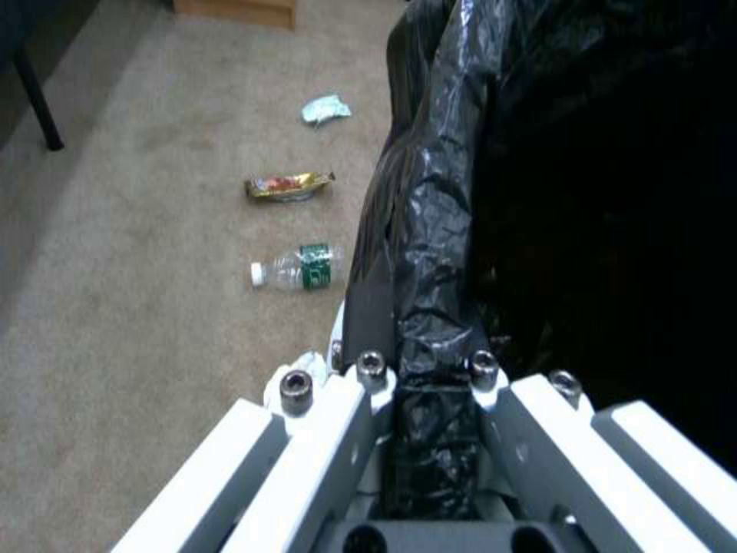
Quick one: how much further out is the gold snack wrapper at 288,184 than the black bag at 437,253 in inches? 28.8 in.
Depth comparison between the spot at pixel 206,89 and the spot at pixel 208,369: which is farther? The spot at pixel 206,89.
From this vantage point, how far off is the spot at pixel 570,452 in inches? 2.7 in.
